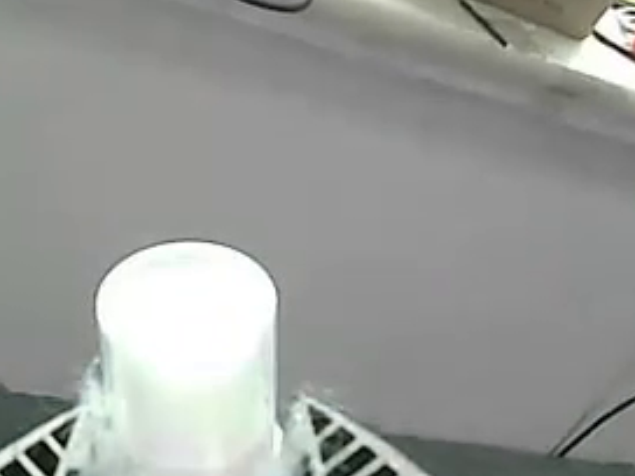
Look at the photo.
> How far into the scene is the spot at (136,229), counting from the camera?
61 cm.
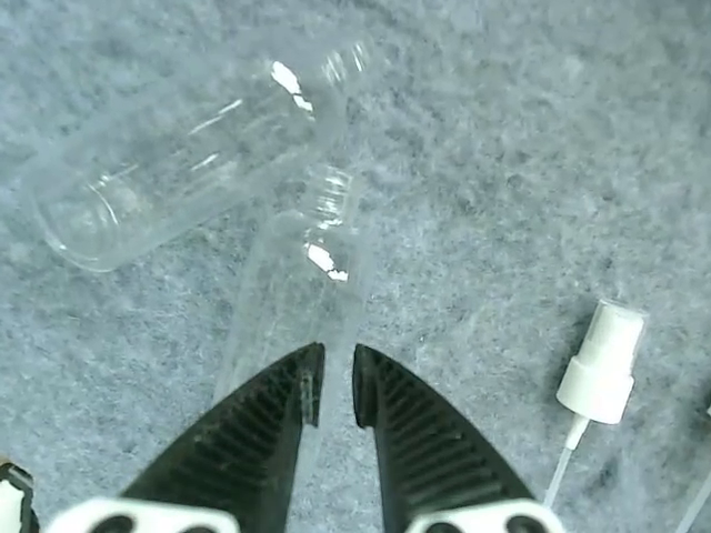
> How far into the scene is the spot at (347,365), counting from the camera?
19 cm.
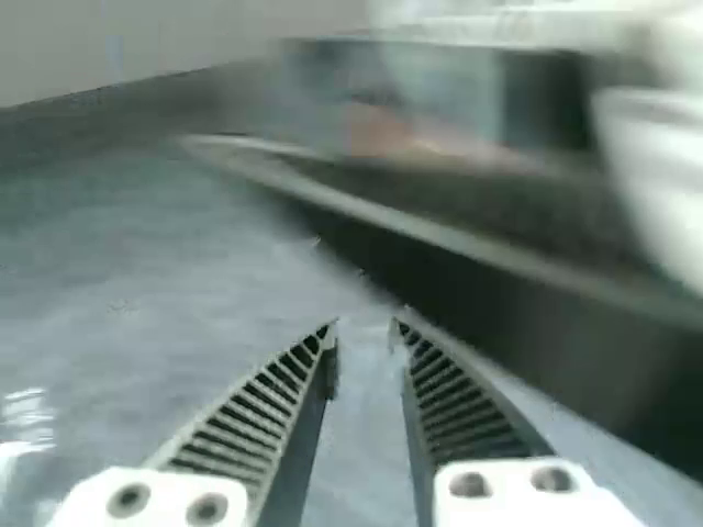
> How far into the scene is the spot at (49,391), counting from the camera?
23 cm.
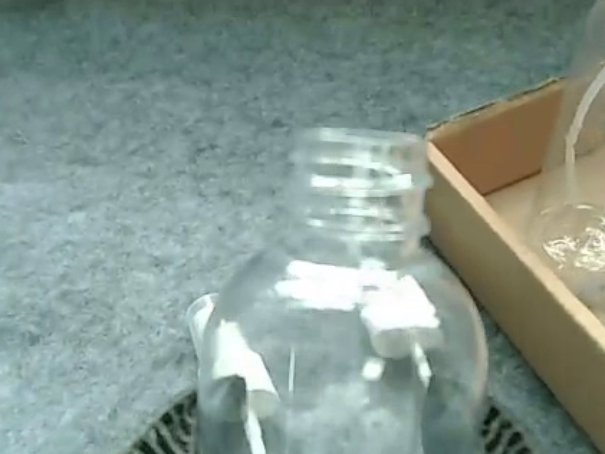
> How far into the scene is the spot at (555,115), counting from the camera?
25 cm.
